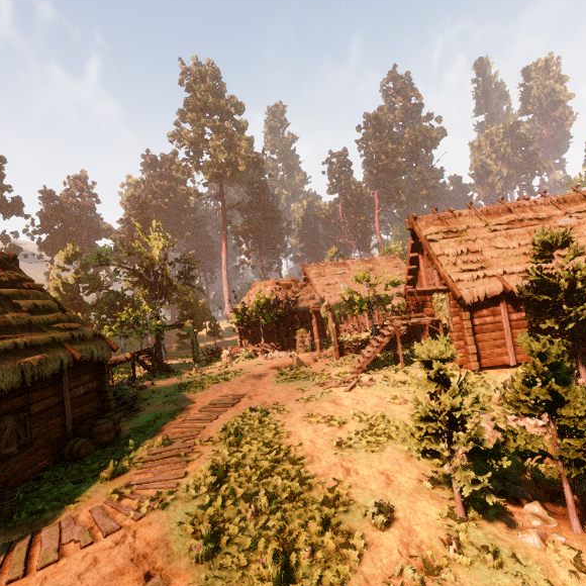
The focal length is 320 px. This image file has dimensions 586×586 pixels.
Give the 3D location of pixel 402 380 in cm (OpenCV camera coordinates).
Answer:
(485, 384, 1444)

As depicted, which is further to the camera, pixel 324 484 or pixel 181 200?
pixel 181 200

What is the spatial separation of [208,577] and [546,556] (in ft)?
19.3

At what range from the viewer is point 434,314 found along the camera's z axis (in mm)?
17869

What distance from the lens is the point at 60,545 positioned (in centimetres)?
671

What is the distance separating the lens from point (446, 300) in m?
15.9

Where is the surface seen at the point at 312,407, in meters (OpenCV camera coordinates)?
(0.78, 4.48, 12.82)

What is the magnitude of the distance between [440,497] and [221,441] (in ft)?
21.3

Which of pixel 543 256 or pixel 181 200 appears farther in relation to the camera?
pixel 181 200

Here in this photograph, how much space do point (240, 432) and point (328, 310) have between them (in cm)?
1169

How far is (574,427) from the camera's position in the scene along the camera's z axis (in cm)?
651

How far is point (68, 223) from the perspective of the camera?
57.9m

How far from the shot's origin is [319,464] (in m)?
9.01

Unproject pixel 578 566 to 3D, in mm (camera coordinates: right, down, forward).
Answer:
(4716, 4504, 5502)

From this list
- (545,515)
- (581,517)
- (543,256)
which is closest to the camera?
(545,515)

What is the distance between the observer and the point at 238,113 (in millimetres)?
65252

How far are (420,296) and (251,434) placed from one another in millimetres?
13758

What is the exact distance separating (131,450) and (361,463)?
24.6 feet

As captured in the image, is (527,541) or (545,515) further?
(545,515)

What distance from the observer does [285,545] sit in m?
6.53

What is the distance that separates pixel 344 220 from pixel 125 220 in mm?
45226

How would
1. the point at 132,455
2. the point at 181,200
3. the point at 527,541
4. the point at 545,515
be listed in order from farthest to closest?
the point at 181,200 > the point at 132,455 > the point at 545,515 > the point at 527,541

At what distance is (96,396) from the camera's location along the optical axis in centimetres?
1298
